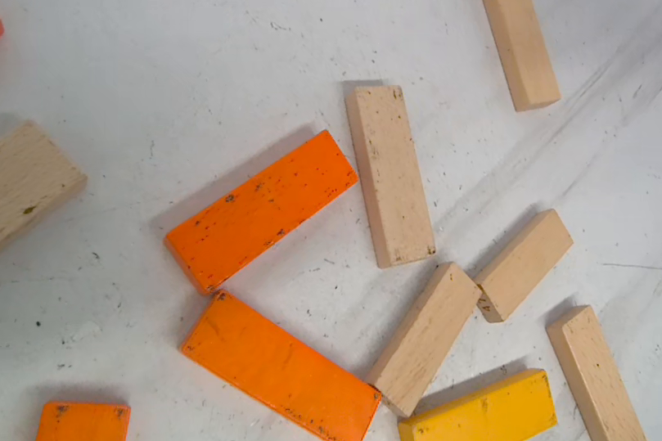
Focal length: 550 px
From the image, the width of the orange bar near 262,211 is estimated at 0.028 metres.
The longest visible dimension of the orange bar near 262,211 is 0.089 metres.
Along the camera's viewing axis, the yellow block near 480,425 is 0.283 metres out.
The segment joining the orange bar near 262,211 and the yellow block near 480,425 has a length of 0.150 metres.
